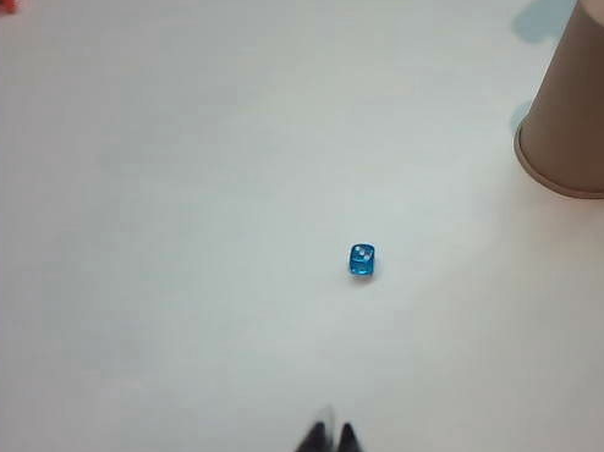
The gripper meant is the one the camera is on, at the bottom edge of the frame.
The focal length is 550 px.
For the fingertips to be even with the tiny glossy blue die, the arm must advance 16 cm.
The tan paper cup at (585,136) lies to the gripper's right.
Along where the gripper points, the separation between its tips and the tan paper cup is 20 cm.
